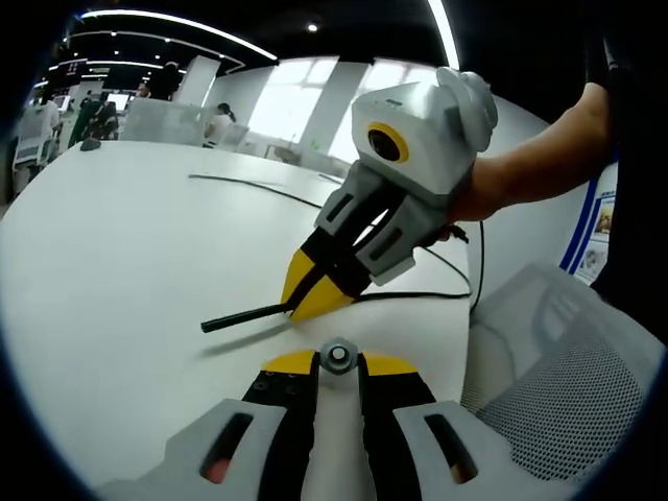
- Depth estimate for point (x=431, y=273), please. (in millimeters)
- 431 mm
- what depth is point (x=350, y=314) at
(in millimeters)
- 208 mm
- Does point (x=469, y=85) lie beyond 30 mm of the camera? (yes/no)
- Yes
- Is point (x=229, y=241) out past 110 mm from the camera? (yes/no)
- Yes
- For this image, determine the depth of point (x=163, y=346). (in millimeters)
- 94 mm
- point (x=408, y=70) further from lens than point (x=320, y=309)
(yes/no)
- Yes
